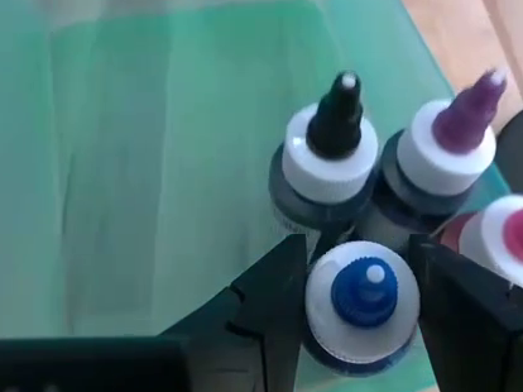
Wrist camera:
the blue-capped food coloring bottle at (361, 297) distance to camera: 8.1 cm.
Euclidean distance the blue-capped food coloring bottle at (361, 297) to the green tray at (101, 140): 18.6 cm.
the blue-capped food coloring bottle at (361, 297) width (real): 2.4 cm.
